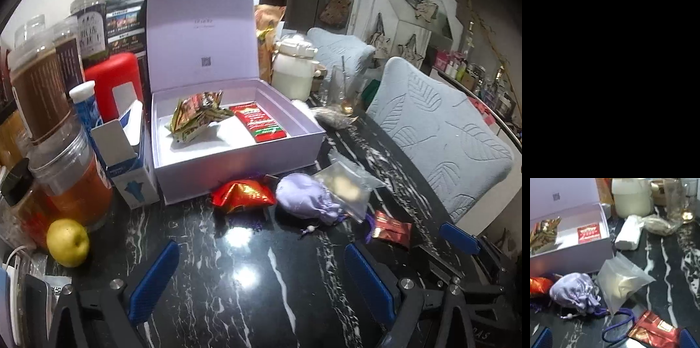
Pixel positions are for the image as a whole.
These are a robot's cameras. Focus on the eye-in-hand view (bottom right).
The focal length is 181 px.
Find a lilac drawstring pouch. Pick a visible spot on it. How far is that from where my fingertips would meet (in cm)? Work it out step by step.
Where the fingertips would meet: pixel (617, 326), depth ≈ 12.9 cm
Lilac drawstring pouch: pixel (574, 296), depth ≈ 22.9 cm
Forward = object depth - fingertip depth = 22.9 - 12.9 = 10.0 cm
Right of the fingertips ≈ -5.5 cm
Down from the fingertips ≈ -1.2 cm
Straight-line distance = √(forward² + right² + down²) = √(10.0² + (-5.5)² + (-1.2)²) = 11.5 cm
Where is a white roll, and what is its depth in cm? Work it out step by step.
Location: (628, 232)
Edge pixels: (620, 230), (640, 236)
Size in the image = √((640 - 620)² + (236 - 230)²) = 21 px
Actual size ≈ 4.3 cm
Distance from the camera = focal length · actual size / size in the image = 181 · 4.3 / 21 = 37.1 cm
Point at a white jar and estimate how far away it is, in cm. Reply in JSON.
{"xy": [630, 194], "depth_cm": 40.5}
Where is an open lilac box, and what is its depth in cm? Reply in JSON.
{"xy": [550, 264], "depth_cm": 28.9}
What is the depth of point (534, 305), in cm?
27.0
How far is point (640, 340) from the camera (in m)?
0.19
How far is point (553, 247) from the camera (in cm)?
40.7
